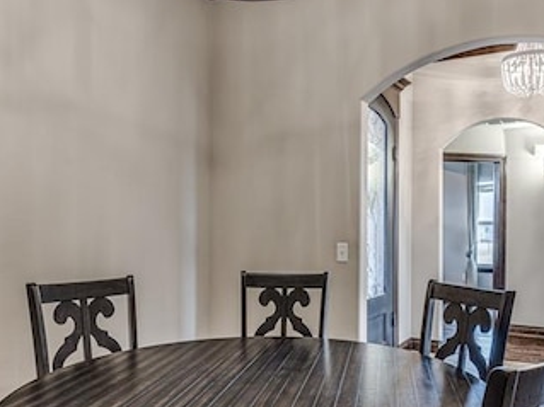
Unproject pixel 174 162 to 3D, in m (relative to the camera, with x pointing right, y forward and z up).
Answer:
(-0.63, 3.65, 0.26)

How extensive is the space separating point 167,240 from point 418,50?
1924 millimetres

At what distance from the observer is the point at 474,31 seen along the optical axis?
9.89ft

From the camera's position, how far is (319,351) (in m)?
2.12

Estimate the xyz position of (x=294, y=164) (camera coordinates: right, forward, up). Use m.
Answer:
(0.15, 3.64, 0.25)

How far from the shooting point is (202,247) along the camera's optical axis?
384 centimetres

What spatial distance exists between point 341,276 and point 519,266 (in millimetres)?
4236

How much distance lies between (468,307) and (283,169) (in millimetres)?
1874

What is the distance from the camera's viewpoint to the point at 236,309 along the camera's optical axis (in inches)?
149

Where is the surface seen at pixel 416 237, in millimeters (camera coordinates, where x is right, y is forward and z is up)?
(1523, 5702, -364)

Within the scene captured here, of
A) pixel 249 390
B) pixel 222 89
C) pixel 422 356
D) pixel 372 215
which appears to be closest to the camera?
pixel 249 390

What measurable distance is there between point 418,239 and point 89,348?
4117 millimetres

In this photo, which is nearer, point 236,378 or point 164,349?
point 236,378

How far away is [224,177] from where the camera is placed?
3902mm

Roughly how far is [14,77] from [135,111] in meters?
0.77

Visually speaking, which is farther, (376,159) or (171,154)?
(376,159)

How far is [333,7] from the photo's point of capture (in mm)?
3506

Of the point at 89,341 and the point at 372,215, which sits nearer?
the point at 89,341

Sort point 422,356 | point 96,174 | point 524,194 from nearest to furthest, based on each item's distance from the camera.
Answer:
1. point 422,356
2. point 96,174
3. point 524,194

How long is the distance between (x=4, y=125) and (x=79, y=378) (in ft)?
4.74

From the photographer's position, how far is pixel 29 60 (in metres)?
2.81

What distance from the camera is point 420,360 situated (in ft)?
6.45

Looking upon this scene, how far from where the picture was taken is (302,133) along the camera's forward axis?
361 centimetres
